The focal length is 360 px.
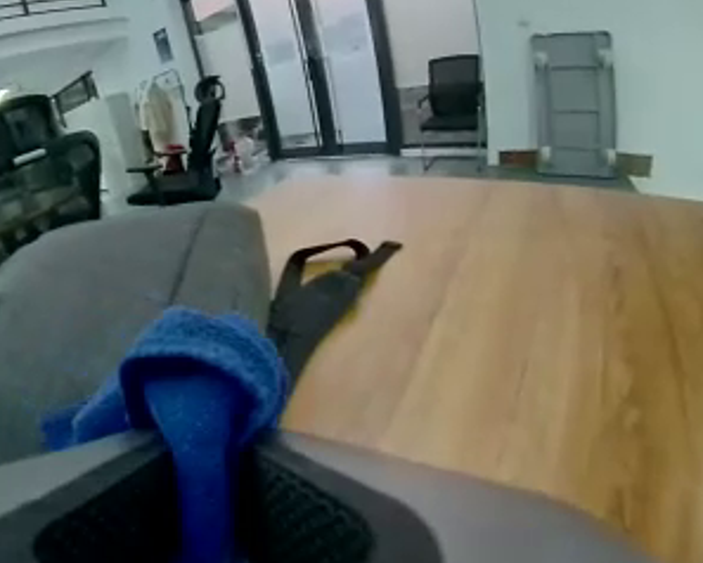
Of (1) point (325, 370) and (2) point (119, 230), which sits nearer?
(2) point (119, 230)

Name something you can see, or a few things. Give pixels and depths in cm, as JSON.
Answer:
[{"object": "cloth", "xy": [190, 367], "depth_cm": 9.2}, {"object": "backpack", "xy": [72, 311], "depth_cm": 17.6}]

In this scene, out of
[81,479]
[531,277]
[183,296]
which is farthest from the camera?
[531,277]

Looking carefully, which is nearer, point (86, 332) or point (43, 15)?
point (86, 332)

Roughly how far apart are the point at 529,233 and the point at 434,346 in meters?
0.270

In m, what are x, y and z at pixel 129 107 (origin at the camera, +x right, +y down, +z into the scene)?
(-3.043, -2.580, 4.092)

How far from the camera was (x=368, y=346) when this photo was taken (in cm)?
34.9

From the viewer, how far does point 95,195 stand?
931mm

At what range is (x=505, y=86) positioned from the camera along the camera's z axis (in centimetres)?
293.9

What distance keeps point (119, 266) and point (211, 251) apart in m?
0.073

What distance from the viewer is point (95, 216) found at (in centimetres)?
95.8

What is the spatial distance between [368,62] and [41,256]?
407.0 cm

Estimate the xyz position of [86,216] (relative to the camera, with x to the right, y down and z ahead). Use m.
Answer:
(-0.836, -0.209, 0.917)

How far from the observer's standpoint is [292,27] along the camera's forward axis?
357.8 centimetres

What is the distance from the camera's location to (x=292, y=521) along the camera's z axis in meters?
0.084

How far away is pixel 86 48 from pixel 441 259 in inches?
228.34

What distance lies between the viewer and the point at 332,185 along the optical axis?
76.5 cm

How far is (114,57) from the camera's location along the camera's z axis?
3.932m
